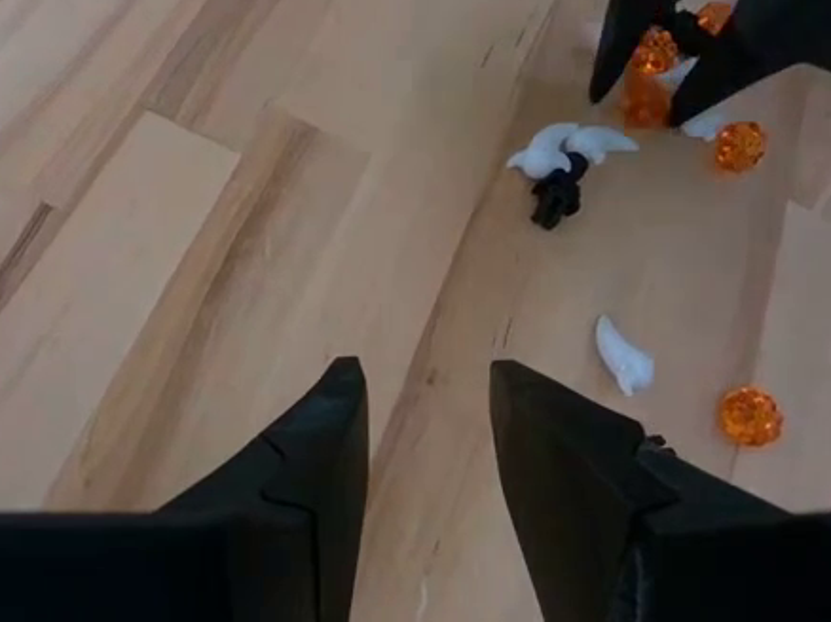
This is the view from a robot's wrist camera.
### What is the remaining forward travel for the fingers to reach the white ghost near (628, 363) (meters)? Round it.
0.12

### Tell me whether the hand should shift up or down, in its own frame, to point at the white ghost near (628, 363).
down

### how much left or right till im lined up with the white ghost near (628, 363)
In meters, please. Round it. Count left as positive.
-0.08

